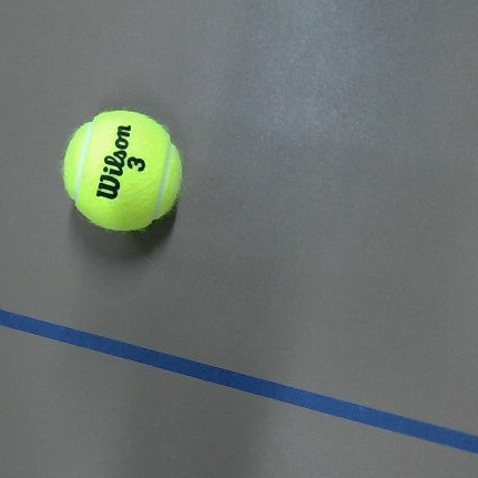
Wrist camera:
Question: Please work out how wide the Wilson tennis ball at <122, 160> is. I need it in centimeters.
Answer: The Wilson tennis ball at <122, 160> is approximately 6 cm in width.

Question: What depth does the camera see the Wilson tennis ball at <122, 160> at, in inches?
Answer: The distance from the camera to the Wilson tennis ball at <122, 160> is 11 in.

